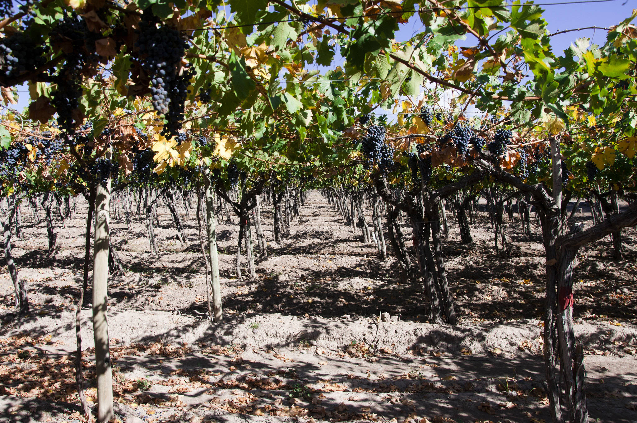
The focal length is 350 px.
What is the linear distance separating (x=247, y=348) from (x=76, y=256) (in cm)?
1256

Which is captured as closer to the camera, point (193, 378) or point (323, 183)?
point (193, 378)

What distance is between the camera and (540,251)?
1263cm

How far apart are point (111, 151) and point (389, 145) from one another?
3.99m

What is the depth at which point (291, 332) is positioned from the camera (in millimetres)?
6395

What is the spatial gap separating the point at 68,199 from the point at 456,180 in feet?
74.2

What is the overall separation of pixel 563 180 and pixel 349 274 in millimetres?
6475

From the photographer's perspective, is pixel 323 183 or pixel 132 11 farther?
pixel 323 183

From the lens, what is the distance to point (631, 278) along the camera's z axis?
9.32m

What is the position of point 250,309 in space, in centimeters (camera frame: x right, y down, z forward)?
(-165, 239, 859)

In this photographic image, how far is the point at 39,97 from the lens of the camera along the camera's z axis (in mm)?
1703

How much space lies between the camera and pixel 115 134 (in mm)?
3564

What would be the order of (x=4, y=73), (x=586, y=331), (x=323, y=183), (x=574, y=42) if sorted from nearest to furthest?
(x=4, y=73)
(x=574, y=42)
(x=586, y=331)
(x=323, y=183)

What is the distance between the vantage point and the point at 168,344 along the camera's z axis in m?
6.32

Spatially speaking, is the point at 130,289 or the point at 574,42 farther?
the point at 130,289

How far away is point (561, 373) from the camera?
3.44 meters

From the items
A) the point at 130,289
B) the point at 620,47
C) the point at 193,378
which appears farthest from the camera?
the point at 130,289

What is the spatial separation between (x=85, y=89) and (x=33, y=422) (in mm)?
3284

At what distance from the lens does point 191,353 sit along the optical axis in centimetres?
598

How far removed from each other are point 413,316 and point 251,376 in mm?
4104

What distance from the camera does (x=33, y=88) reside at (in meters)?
1.74

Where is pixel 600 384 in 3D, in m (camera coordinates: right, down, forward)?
(3.65, 2.24, 4.56)

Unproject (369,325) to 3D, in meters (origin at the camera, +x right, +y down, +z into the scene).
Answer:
(0.92, 2.06, 6.38)
